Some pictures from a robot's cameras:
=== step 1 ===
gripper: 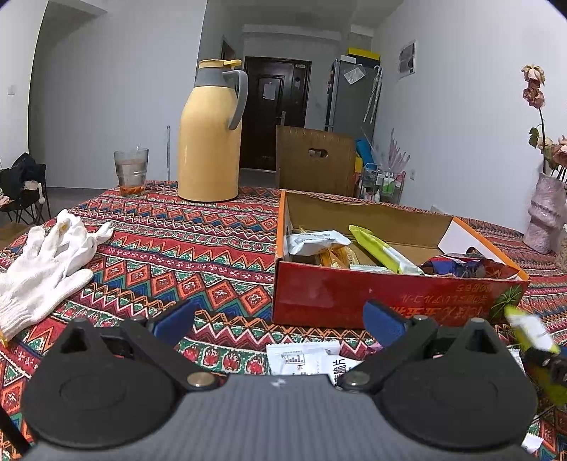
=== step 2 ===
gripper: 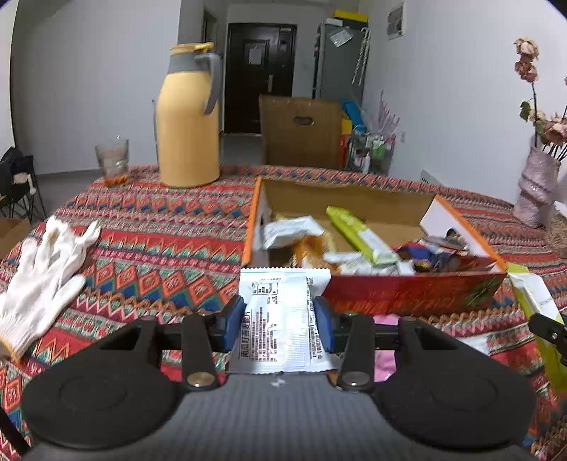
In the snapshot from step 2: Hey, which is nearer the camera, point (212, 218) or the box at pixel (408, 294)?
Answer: the box at pixel (408, 294)
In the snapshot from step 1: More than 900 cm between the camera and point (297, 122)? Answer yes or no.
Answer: no
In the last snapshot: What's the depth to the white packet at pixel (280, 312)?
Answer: 14 cm
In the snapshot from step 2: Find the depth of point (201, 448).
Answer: 4 cm
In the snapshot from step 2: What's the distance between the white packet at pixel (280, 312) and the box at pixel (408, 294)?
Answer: 17 cm
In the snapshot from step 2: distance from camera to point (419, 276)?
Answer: 23 cm
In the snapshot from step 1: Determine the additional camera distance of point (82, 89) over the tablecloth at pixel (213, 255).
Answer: 182 cm
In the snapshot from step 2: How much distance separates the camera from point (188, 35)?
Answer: 213 cm
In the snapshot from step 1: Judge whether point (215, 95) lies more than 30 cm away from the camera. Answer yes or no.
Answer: yes
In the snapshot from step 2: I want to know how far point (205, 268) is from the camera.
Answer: 32 cm
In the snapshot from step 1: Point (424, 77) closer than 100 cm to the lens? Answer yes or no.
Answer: no
